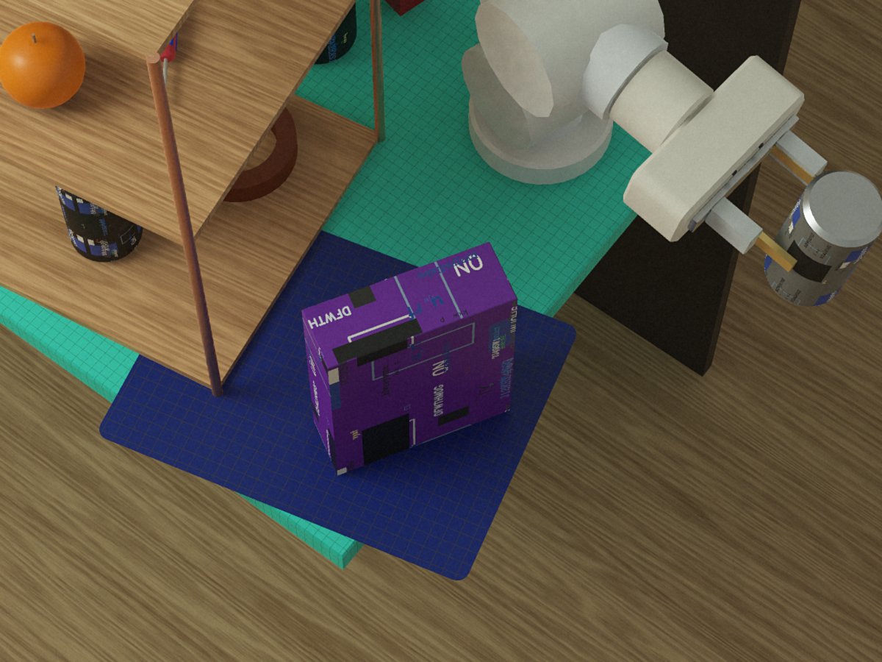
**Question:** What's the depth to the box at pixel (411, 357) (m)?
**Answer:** About 1.82 m.

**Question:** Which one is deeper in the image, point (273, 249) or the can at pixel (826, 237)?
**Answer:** Point (273, 249).

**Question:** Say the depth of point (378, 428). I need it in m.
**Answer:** About 1.91 m.

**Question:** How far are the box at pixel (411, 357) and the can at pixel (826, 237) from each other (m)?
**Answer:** About 0.35 m.

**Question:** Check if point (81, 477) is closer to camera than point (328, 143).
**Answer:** No.

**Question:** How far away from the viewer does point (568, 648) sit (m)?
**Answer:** About 2.66 m.

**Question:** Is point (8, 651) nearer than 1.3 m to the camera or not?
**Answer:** No.

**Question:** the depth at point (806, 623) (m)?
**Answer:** About 2.67 m.

